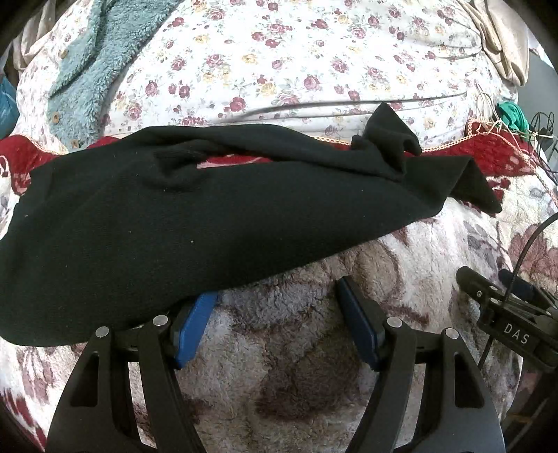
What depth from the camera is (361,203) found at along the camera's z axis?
0.158 m

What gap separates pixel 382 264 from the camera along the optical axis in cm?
12.7

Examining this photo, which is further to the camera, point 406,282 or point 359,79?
point 359,79

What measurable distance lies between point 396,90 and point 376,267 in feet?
1.050

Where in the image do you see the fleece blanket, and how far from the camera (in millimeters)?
(296, 330), 97 millimeters

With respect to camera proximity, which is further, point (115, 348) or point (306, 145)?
point (306, 145)

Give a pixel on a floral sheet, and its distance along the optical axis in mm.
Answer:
(279,63), 253 mm

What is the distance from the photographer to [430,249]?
0.454 ft

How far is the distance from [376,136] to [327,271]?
0.201 meters

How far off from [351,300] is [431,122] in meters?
0.384

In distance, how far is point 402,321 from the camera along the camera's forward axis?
0.231 feet

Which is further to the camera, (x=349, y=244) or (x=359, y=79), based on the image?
(x=359, y=79)

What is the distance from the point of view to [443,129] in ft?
0.922

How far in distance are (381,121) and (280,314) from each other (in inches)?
11.35

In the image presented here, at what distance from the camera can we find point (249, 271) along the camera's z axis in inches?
4.52

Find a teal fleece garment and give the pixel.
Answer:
[83, 83]

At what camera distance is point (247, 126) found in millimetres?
221

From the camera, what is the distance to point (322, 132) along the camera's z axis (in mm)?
302

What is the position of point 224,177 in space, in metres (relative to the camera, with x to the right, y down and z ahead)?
(-0.040, -0.038, 0.158)

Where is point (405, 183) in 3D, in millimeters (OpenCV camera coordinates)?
(141, -49, 201)
